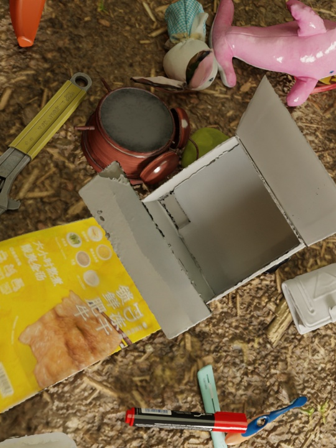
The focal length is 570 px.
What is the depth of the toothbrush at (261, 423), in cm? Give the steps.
Edge pixels: (225, 443), (305, 396)
Real size parallel to the image plane ≈ 11.9 cm
Apparent size = sqrt((305 - 225)^2 + (443 - 396)^2) = 93 px
Depth = focal length * real size / apparent size = 570 * 11.9 / 93 = 72.9 cm
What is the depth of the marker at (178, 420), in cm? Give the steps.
Edge pixels: (124, 417), (247, 423)
Real size parallel to the image plane ≈ 14.6 cm
Apparent size = sqrt((247 - 124)^2 + (423 - 417)^2) = 123 px
Depth = focal length * real size / apparent size = 570 * 14.6 / 123 = 67.7 cm
